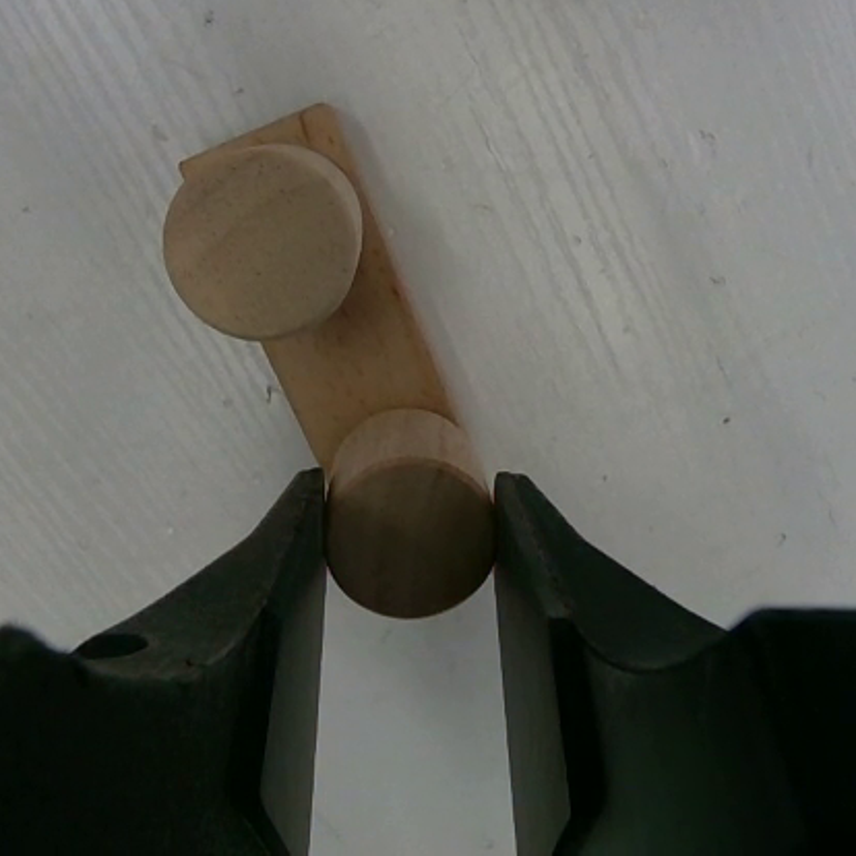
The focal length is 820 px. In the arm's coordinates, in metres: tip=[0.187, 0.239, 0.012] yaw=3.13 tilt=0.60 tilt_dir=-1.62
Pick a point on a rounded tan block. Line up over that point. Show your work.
Rounded tan block: pixel (412, 544)
Spot straight below the gripper: (418, 470)
Error right in the image ≈ -0.002 m
Error up in the image ≈ -0.005 m
Image right, in the arm's axes = (cos(yaw), sin(yaw)) = (cos(3.13), sin(3.13)) = (-1.000, 0.012)
Image up, in the arm's axes = (-sin(yaw), cos(yaw)) = (-0.012, -1.000)
Move = error right × image right + error up × image up = -0.002 × (-1.000, 0.012) + (-0.005) × (-0.012, -1.000) = (0.002, 0.005) m
New position = tip + move = (0.187, 0.239) + (0.002, 0.005) = (0.189, 0.244) m
Length of the move = √(0.002² + 0.005²) = 0.005 m
Lined up before the move (within 0.02 m)? 0.005 < 0.02, so yes
